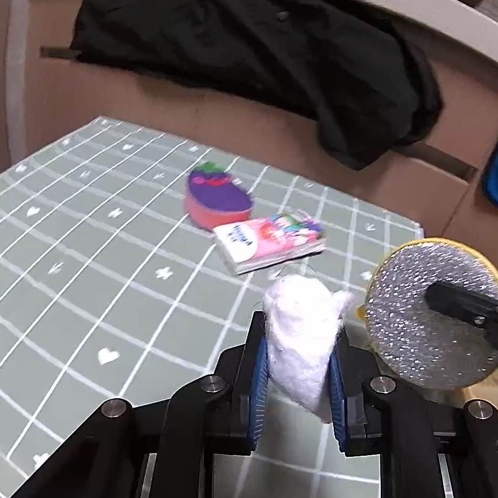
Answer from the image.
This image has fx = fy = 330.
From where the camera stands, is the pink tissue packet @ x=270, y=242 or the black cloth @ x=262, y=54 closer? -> the pink tissue packet
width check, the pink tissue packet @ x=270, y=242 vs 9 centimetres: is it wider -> no
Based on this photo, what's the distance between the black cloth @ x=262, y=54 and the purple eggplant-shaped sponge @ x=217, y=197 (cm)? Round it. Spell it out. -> twenty-one centimetres
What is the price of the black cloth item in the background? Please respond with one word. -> Unknown
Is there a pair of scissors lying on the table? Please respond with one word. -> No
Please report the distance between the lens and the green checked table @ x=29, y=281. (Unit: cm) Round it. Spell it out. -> twenty-one centimetres
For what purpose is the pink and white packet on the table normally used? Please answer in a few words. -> Holding paper tissues
